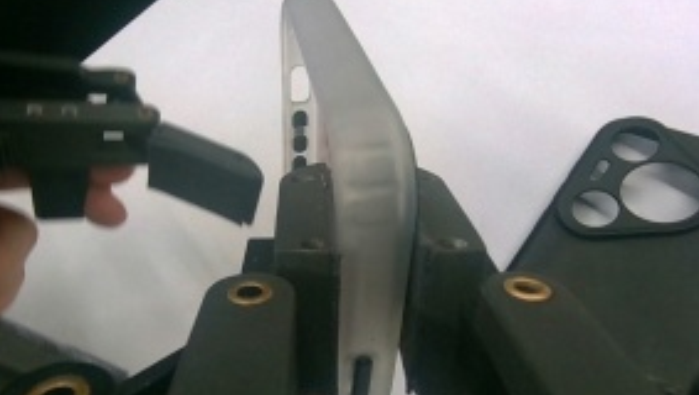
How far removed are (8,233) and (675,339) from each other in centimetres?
23.6

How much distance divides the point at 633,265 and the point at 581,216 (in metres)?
0.029

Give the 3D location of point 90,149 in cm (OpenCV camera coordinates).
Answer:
(-8.5, -1.6, 17.2)

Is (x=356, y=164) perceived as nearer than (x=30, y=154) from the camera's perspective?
Yes

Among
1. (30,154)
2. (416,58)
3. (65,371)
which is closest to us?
(65,371)

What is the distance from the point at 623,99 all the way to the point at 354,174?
0.218 m

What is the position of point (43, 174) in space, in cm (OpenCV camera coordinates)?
(-10.4, -0.8, 17.6)

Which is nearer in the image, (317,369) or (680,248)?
(317,369)

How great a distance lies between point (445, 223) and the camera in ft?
0.298

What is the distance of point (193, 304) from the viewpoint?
0.279 metres

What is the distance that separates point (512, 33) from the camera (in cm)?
30.9

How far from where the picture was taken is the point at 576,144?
0.836 feet

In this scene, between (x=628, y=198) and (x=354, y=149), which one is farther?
(x=628, y=198)

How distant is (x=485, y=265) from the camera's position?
0.083 metres

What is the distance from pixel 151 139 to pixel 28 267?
235mm

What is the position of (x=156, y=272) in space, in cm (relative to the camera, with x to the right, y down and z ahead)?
(-11.1, 4.4, 30.1)

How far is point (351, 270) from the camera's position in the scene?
3.48 inches

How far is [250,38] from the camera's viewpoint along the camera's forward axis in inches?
15.76

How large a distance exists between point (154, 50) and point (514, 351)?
0.444 m

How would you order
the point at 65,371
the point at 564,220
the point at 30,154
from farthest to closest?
the point at 564,220, the point at 30,154, the point at 65,371

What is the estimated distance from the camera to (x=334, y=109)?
0.314ft

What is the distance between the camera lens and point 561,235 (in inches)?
8.74

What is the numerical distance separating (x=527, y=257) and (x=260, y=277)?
16.7 centimetres
